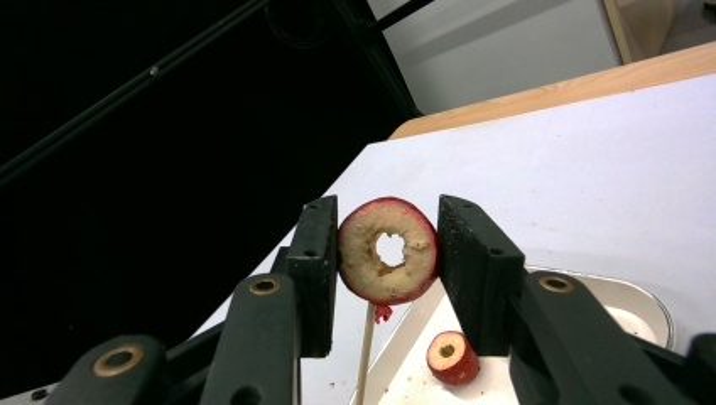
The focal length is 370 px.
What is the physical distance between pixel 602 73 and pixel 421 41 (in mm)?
1395

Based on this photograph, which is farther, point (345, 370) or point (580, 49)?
point (580, 49)

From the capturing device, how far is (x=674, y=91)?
306 millimetres

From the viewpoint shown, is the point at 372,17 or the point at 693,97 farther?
the point at 372,17

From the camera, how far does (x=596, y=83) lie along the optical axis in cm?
41.9

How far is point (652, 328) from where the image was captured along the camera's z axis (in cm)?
18.3

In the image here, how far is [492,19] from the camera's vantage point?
4.757 ft

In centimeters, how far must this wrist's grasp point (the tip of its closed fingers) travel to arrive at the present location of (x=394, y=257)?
26.0

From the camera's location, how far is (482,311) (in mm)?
73

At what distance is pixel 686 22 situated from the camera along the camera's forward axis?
158.4 cm

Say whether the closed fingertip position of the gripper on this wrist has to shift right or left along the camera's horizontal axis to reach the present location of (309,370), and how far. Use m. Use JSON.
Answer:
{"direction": "left", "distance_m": 0.050}

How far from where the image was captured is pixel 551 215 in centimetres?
28.5

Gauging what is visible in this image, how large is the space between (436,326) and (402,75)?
176.4 cm

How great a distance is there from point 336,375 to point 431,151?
0.316 metres

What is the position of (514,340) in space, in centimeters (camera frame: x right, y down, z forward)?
(3.0, 2.6, 7.0)

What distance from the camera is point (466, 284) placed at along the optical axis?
0.079 meters

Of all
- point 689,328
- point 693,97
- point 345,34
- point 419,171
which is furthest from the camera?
point 345,34

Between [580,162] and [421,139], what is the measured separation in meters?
0.267

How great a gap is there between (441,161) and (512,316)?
0.405 metres

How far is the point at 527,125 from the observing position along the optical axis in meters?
0.401

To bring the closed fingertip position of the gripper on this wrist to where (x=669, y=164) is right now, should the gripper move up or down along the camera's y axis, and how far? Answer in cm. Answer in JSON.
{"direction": "up", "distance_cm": 3.3}

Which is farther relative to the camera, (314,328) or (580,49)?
(580,49)

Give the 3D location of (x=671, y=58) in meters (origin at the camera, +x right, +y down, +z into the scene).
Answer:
(0.321, -0.147, 0.373)

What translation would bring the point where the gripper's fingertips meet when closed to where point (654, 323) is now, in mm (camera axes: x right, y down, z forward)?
(139, 54, 69)

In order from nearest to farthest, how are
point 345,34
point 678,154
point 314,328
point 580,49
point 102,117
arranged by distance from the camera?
point 314,328 < point 678,154 < point 102,117 < point 580,49 < point 345,34

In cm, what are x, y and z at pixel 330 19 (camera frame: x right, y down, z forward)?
(-11.4, -76.8, 153.6)

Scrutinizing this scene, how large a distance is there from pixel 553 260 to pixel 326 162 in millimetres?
1391
